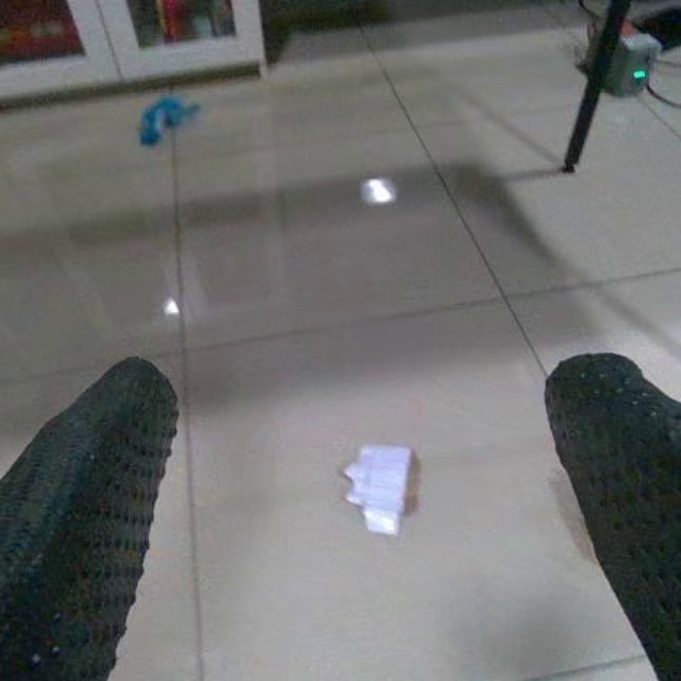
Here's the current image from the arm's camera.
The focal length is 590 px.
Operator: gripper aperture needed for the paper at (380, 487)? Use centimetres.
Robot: About 7.5cm
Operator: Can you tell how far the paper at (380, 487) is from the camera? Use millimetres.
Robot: About 761mm
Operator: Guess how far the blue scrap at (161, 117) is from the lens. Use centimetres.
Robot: About 132.0cm
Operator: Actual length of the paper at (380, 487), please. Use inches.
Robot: About 4.5in
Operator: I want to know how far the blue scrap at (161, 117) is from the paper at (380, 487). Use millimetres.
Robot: About 998mm
